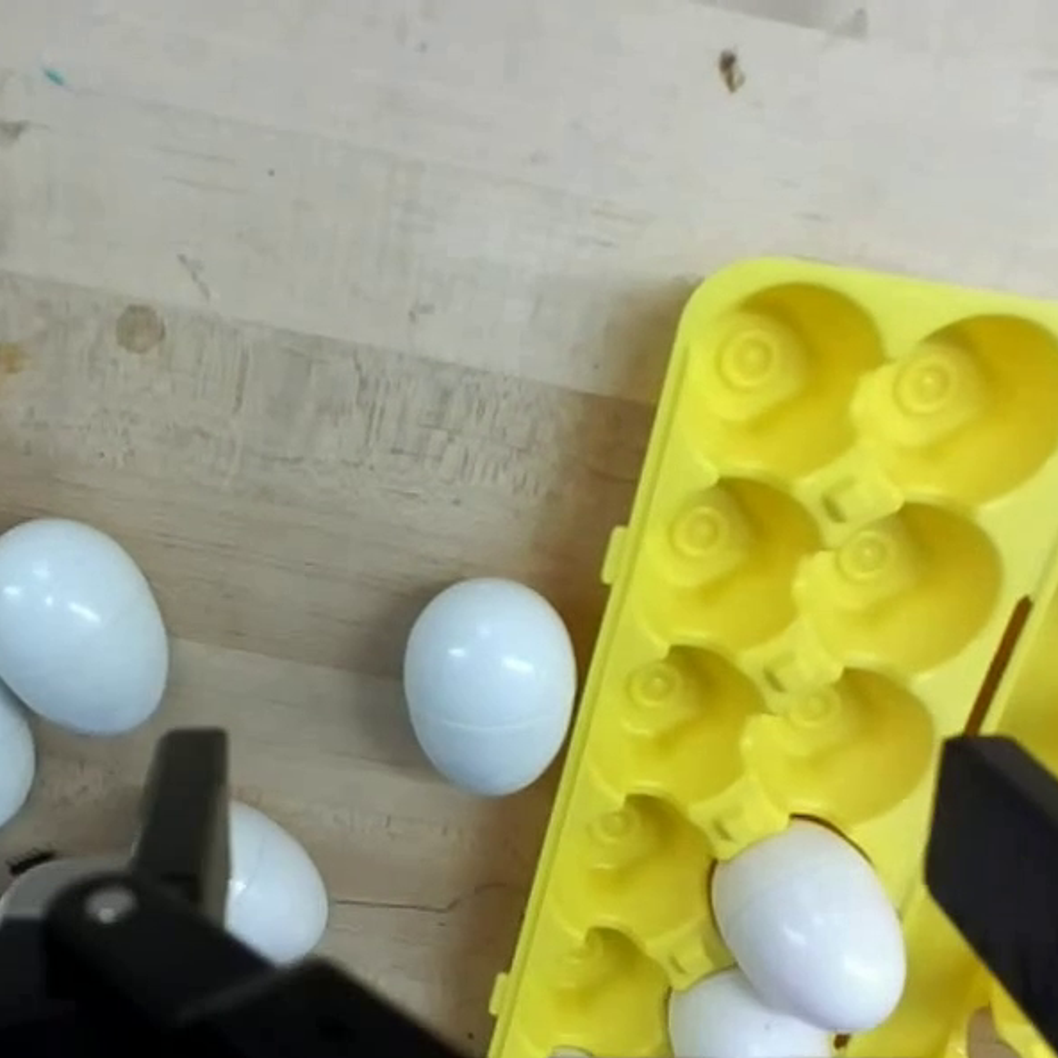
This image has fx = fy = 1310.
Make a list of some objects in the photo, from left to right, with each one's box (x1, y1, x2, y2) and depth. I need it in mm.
- white egg: [403, 578, 576, 796], 331 mm
- white egg: [712, 819, 906, 1033], 351 mm

